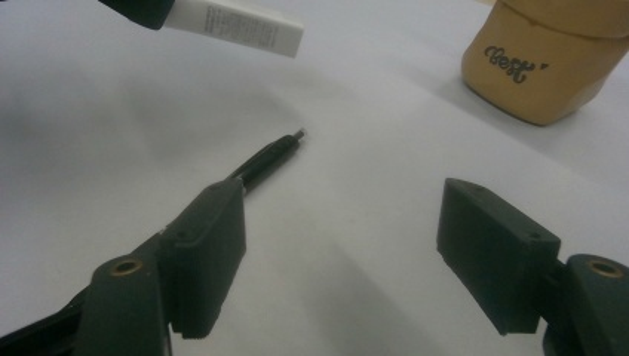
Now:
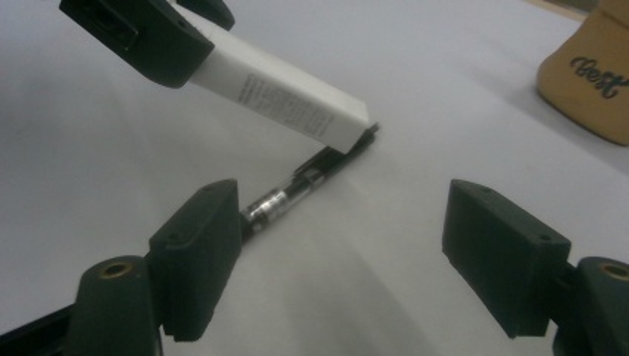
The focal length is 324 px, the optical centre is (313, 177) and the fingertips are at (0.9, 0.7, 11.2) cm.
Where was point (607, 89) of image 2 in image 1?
[517, 75]
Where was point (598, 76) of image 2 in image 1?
[508, 63]
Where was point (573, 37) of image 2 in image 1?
[484, 27]
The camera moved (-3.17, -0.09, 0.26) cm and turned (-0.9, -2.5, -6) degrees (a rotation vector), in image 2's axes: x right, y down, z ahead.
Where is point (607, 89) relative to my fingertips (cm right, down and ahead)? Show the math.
Match in image 1: (517, 75)
Lens distortion: small
Corrected for the turn = (517, 75) rotated by (0.9, 2.5, 6) degrees = (549, 90)
Disparity in x = 549 - 607 = -58 px
Pixels from centre = 549 - 313 = 236 px
Depth = (focal length · move right - pixels from centre · move ahead) / disparity = (324 · (-3.17) - 236 · 0.26) / (-58) = (-1027.08 - 61.36) / (-58) = -1088.44 / (-58) = 18.8 cm
Right of the camera ≈ 17.2 cm
Down from the camera ≈ -5.2 cm
Offset = (right, down, depth) - fingertips = (17.2, -5.2, 18.8) - (0.9, 0.7, 11.2) = (16.3, -5.9, 7.6) cm
Between the fingers? no
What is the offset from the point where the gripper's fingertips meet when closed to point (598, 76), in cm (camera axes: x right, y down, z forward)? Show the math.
Match in image 1: (508, 63)
Lens distortion: small
Corrected for the turn = (508, 63) rotated by (0.9, 2.5, 6) degrees = (541, 76)
Disparity in x = 541 - 598 = -57 px
Pixels from centre = 541 - 313 = 228 px
Depth = (focal length · move right - pixels from centre · move ahead) / disparity = (324 · (-3.17) - 228 · 0.26) / (-57) = (-1027.08 - 59.28) / (-57) = -1086.36 / (-57) = 19.1 cm
Right of the camera ≈ 17.0 cm
Down from the camera ≈ -6.1 cm
Offset = (right, down, depth) - fingertips = (17.0, -6.1, 19.1) - (0.9, 0.7, 11.2) = (16.1, -6.8, 7.9) cm
Between the fingers? no
